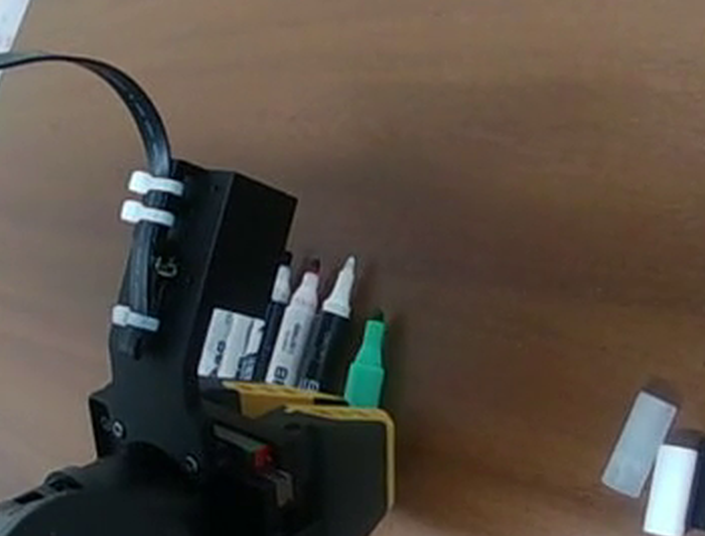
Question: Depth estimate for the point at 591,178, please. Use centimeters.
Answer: About 33.3 cm.

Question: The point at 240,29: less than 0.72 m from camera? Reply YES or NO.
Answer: YES

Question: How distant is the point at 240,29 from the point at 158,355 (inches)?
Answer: 11.9 in or so.

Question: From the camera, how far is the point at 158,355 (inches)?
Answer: Somewhere near 10.3 in.

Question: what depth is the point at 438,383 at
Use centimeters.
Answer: I'd estimate 35.3 cm.

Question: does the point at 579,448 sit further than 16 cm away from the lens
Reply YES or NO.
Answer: YES

